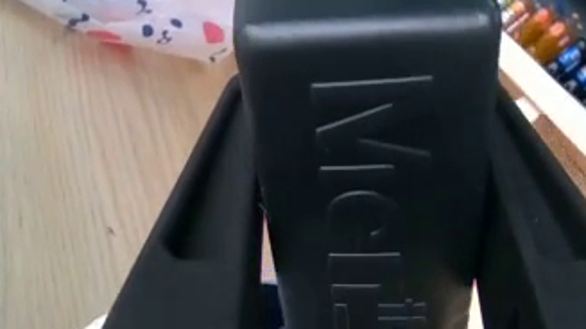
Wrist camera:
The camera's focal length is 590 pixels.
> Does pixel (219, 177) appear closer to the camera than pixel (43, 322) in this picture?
yes
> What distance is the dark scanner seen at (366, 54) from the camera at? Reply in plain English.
The dark scanner seen at (366, 54) appears at a camera distance of 7.3 cm.
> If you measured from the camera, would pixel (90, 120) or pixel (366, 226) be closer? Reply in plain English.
Comparing pixel (90, 120) with pixel (366, 226), the nearer to the camera is pixel (366, 226).
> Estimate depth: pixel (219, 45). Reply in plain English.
Pixel (219, 45) is at a depth of 36.2 cm.
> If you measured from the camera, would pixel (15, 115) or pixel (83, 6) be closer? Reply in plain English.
For pixel (15, 115) versus pixel (83, 6), closer to the camera is pixel (15, 115).
